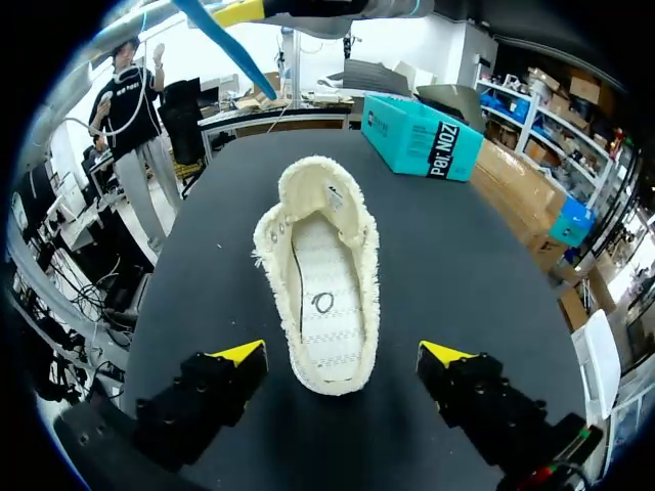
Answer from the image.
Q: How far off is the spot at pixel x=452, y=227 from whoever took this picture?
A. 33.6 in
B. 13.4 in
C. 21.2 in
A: B
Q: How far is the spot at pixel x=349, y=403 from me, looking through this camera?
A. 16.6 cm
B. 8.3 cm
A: A
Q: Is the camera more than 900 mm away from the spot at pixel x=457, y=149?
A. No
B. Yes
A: A
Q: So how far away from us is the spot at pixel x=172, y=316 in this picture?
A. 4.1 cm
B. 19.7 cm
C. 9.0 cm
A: B
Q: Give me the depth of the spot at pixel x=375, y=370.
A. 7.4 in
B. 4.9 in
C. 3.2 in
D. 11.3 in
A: A
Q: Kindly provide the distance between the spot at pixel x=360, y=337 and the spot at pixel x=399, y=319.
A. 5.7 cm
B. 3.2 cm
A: A
